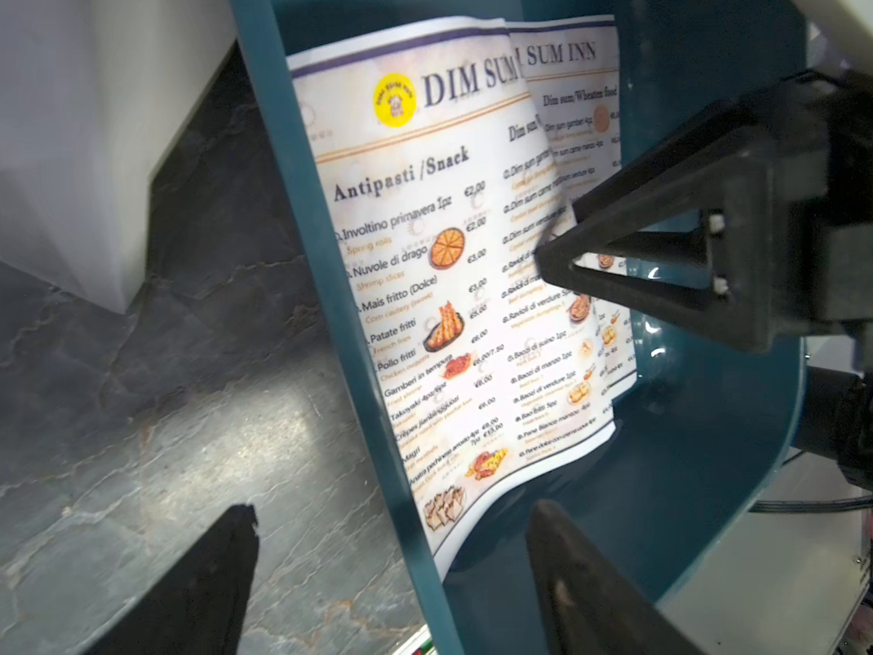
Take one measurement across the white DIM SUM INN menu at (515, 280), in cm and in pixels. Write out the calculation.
Actual span ≈ 20.4 cm
Edge pixels: (443, 18), (566, 462)
Span in pixels = √((566 − 443)² + (462 − 18)²) = 461 px
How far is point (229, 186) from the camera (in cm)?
14.0
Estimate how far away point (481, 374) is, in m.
0.176
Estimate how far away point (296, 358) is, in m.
0.159
